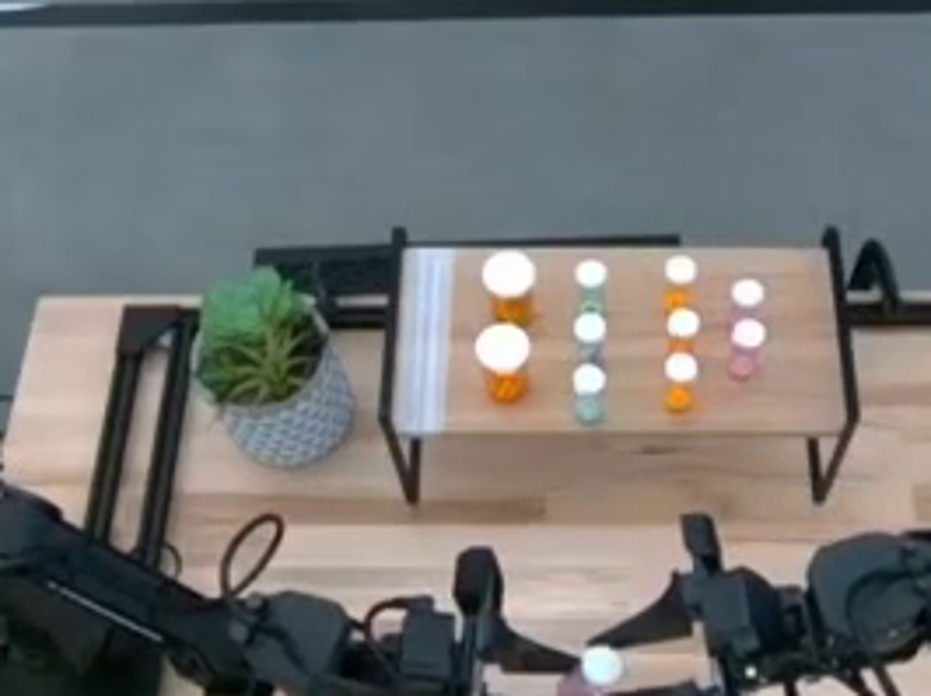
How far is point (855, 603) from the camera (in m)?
0.623
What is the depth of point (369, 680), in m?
0.763
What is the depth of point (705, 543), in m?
0.733
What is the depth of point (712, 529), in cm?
74.3
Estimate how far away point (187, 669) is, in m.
0.775
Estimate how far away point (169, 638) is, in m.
0.744
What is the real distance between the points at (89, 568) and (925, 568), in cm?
51.1
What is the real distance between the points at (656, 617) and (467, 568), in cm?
14.5
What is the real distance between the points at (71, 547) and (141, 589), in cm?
5.4
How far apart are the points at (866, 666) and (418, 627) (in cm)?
28.6
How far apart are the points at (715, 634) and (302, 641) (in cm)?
25.8
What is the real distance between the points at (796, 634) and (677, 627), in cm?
9.6
